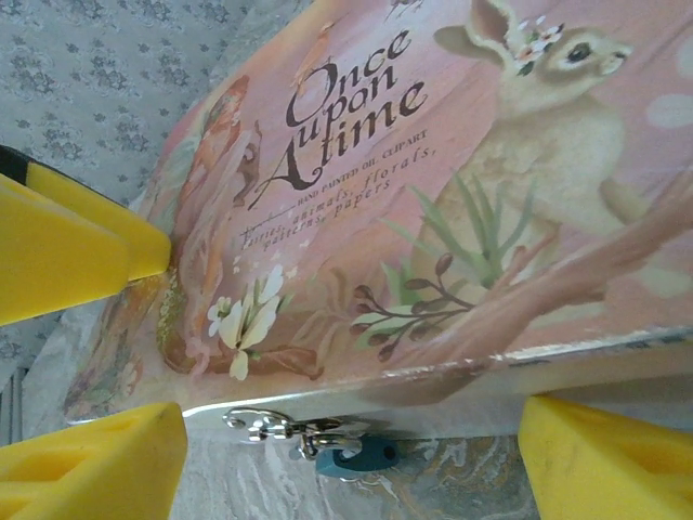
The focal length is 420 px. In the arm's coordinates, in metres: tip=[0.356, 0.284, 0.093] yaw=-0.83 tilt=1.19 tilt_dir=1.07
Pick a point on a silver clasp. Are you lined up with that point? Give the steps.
Silver clasp: pixel (283, 426)
Where the gripper would land if it went straight down: (352, 420)
Offset right in the picture: about -0.028 m
Offset up in the picture: about 0.005 m
Picture right, in the arm's axes = (cos(yaw), sin(yaw)) = (cos(-0.83), sin(-0.83)) = (0.675, -0.738)
Picture up, in the arm's axes = (-sin(yaw), cos(yaw)) = (0.738, 0.675)
Move = offset right * picture right + offset up * picture up = -0.028 * (0.675, -0.738) + 0.005 * (0.738, 0.675) = (-0.015, 0.024) m
Goal = tip + move = (0.356, 0.284) + (-0.015, 0.024) = (0.341, 0.308) m
Length of the move = sqrt((-0.015)^2 + 0.024^2) = 0.028 m
Lined up (within 0.02 m)? 0.028 >= 0.02, so no
